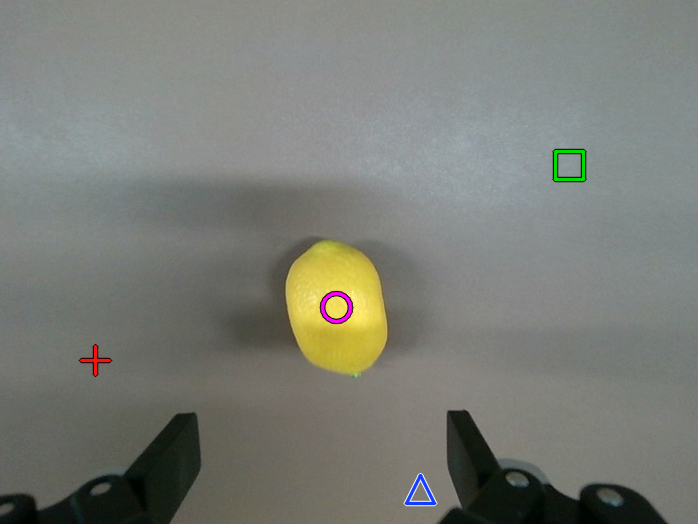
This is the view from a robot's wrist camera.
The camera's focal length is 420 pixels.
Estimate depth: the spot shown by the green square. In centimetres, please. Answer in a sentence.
From the viewpoint of this photo, the spot shown by the green square is 27.5 cm away.
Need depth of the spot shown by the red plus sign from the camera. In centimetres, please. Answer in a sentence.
In camera coordinates, the spot shown by the red plus sign has a depth of 31.7 cm.
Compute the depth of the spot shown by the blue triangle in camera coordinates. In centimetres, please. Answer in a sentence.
Relative to the camera, the spot shown by the blue triangle sits at a depth of 32.6 cm.
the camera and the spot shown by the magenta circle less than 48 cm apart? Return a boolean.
True
